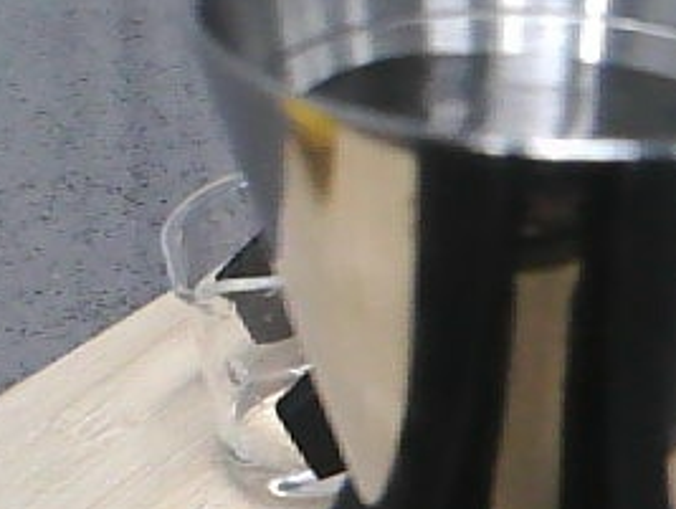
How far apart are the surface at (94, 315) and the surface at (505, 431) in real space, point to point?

around 32.4 cm

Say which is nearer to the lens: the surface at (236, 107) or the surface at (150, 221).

the surface at (236, 107)

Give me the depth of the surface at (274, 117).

around 6.9 cm

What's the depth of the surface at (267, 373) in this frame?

around 30.6 cm

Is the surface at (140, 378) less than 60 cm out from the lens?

yep

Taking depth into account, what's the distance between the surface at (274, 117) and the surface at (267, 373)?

around 24.0 cm

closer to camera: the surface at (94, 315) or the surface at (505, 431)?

the surface at (505, 431)

